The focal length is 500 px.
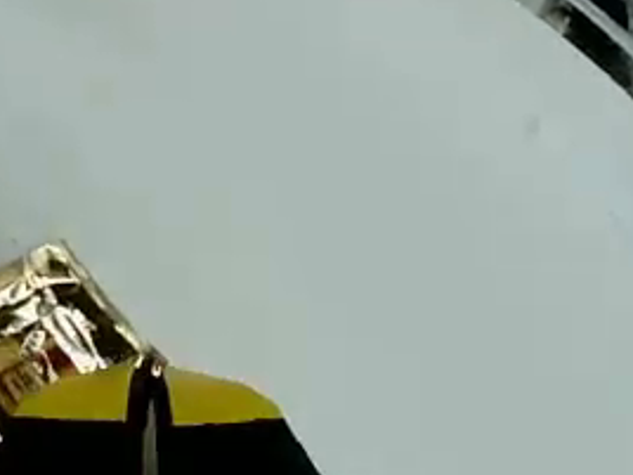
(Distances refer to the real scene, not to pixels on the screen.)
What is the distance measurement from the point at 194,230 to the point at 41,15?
0.486 ft

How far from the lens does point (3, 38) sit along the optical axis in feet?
0.592

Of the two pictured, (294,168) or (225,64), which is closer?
(294,168)

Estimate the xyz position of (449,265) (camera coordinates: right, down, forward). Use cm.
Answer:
(6.0, 1.4, 21.7)

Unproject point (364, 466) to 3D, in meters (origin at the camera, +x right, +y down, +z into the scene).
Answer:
(0.019, 0.069, 0.141)

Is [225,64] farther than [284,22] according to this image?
No

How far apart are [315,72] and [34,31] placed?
0.509 ft

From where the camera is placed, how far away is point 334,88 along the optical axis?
272 mm

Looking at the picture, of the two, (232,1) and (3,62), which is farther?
(232,1)

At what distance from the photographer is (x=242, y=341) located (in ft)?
0.487

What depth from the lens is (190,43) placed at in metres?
0.241

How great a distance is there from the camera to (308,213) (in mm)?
197

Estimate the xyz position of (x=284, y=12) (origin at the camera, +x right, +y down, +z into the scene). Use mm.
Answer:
(-16, -151, 318)

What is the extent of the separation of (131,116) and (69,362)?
0.108 meters

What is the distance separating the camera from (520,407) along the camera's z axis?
185 millimetres

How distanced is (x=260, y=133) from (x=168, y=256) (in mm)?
84

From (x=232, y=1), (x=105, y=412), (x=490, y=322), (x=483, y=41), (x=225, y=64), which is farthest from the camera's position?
(x=483, y=41)

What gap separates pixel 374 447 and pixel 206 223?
0.311 ft

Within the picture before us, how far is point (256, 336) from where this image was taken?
5.97 inches

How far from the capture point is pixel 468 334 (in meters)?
0.196

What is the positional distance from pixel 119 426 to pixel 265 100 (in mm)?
185

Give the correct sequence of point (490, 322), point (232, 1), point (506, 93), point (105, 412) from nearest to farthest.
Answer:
1. point (105, 412)
2. point (490, 322)
3. point (232, 1)
4. point (506, 93)

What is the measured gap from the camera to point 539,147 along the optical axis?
0.360 metres
